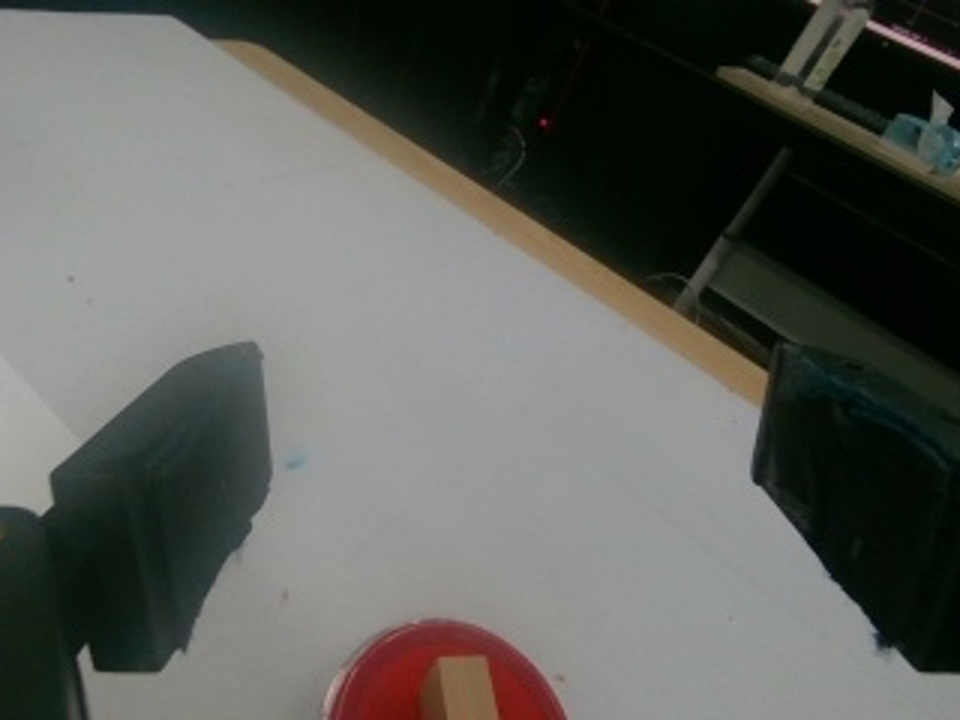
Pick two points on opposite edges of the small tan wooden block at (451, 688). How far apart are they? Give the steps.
Physical span ≈ 1.9 cm
Edge pixels: (424, 688), (490, 688)
Apparent span = 490 − 424 = 66 px
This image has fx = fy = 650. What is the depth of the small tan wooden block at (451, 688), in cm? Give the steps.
Distance from the camera = focal length × physical span ÷ apparent span = 650 × 1.9 ÷ 66 = 18.7 cm
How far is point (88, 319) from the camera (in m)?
0.284
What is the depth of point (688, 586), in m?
0.284
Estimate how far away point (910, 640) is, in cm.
7.1
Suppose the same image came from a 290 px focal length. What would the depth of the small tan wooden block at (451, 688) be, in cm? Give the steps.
Distance from the camera = focal length × physical span ÷ apparent span = 290 × 1.9 ÷ 66 = 8.3 cm
